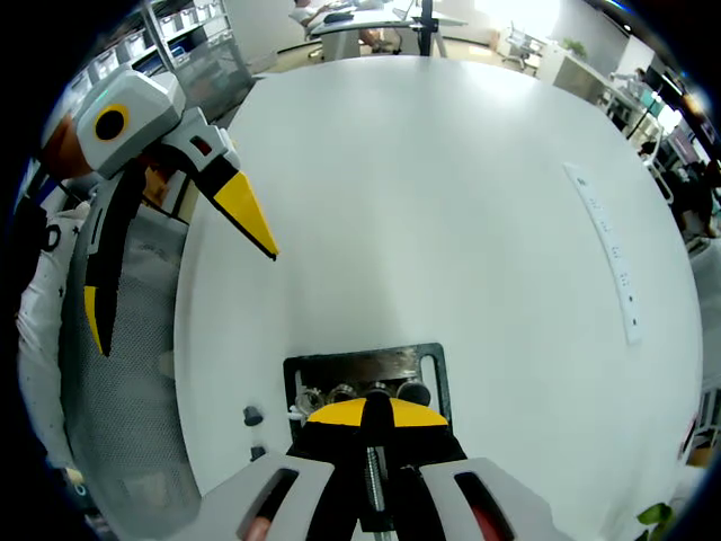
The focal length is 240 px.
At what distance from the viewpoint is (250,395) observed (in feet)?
0.627

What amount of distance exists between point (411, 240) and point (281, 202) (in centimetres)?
15.6

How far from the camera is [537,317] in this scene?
0.195 metres

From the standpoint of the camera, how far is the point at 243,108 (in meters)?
0.353

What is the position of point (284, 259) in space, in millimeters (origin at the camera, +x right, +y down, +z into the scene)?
(-87, -26, 230)

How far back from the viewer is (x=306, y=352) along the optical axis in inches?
7.93

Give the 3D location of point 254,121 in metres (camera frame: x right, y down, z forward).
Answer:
(-0.214, -0.301, 0.325)

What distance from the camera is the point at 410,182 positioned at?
0.250 meters

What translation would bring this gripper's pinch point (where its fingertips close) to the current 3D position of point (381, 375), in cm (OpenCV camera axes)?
(0.3, -0.6, 1.6)

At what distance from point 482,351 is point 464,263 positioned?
8.4 cm

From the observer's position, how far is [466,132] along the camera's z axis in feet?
0.911

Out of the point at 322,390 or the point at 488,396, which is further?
the point at 488,396

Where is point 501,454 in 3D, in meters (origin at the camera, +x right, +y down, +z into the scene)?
(0.123, 0.159, 0.158)

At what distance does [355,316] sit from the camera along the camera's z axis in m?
0.209

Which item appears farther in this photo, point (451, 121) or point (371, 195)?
point (451, 121)

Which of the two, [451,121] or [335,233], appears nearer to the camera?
[335,233]

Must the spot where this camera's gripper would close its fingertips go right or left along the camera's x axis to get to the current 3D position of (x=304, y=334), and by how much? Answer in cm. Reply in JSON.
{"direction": "left", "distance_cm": 6.3}

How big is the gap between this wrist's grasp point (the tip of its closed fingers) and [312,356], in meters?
0.089

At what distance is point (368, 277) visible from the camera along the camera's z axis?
219 mm

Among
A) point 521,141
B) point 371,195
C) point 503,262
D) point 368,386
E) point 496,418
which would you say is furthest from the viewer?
point 521,141

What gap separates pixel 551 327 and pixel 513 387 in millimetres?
74

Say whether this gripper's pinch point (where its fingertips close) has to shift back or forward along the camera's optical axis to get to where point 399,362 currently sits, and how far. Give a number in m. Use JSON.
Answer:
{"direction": "forward", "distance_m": 0.022}

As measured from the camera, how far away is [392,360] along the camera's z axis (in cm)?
14.8

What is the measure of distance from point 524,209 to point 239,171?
0.939ft

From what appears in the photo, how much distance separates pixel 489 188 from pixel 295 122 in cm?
30.6

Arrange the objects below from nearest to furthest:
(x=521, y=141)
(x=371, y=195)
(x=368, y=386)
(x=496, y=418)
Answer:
(x=368, y=386) → (x=496, y=418) → (x=371, y=195) → (x=521, y=141)

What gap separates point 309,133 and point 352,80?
0.201m
